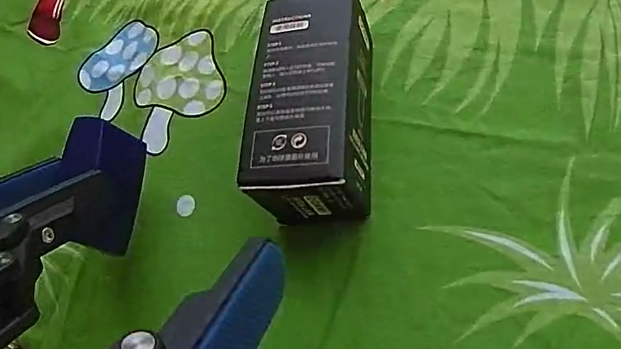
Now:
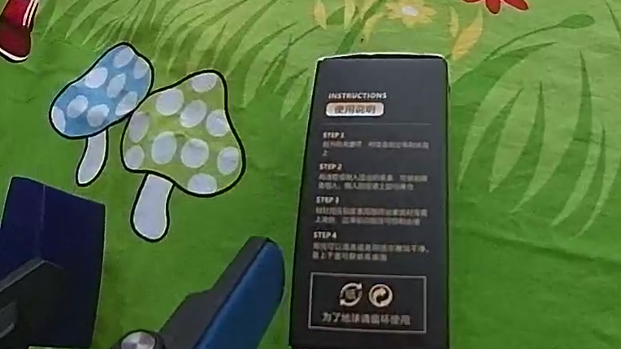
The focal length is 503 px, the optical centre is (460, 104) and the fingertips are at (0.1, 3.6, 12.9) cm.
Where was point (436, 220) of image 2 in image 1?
[340, 91]
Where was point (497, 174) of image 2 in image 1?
[411, 78]
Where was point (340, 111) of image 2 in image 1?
[279, 29]
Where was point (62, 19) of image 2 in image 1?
[84, 9]
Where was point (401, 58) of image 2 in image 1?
out of view
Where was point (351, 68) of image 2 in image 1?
[287, 2]
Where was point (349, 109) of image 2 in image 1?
[284, 27]
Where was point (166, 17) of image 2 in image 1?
out of view
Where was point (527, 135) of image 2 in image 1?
[436, 49]
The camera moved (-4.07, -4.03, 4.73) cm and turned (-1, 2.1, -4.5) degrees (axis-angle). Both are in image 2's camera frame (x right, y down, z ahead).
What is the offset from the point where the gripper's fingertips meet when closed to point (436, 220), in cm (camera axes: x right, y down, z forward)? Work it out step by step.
Match in image 1: (340, 91)
Lens distortion: small
Without the rotation = (340, 91) rotated by (1, -2.1, 4.5) degrees = (322, 72)
Disparity in y = 72 - 220 = -148 px
Pixels from centre = 72 - 104 = -32 px
Depth = (focal length × move down - pixels from centre × move ahead) / disparity = (503 × (-4.03) - (-32) × 4.73) / (-148) = (-2027.09 - (-151.36)) / (-148) = -1875.73 / (-148) = 12.7 cm
Right of the camera = (x - centre x) × depth / focal length = (436 - 460) × 12.7 / 503 = -0.6 cm
Down from the camera = (y - centre y) × depth / focal length = (220 - 104) × 12.7 / 503 = 2.9 cm
From the fingertips = (right, down, depth) - fingertips = (-0.6, 2.9, 12.7) - (0.1, 3.6, 12.9) = (-0.7, -0.7, -0.2) cm
Between the fingers? yes
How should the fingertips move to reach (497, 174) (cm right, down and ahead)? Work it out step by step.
Match in image 1: (411, 78)
Lens distortion: small
Without the rotation = (411, 78) rotated by (1, -2.1, 4.5) degrees = (395, 65)
Disparity in y = 65 - 174 = -109 px
Pixels from centre = 65 - 104 = -39 px
Depth = (focal length × move down - pixels from centre × move ahead) / disparity = (503 × (-4.03) - (-39) × 4.73) / (-109) = (-2027.09 - (-184.47)) / (-109) = -1842.62 / (-109) = 16.9 cm
Right of the camera = (x - centre x) × depth / focal length = (497 - 460) × 16.9 / 503 = 1.2 cm
Down from the camera = (y - centre y) × depth / focal length = (174 - 104) × 16.9 / 503 = 2.4 cm
From the fingertips = (right, down, depth) - fingertips = (1.2, 2.4, 16.9) - (0.1, 3.6, 12.9) = (1.1, -1.2, 4.0) cm
Between the fingers? no
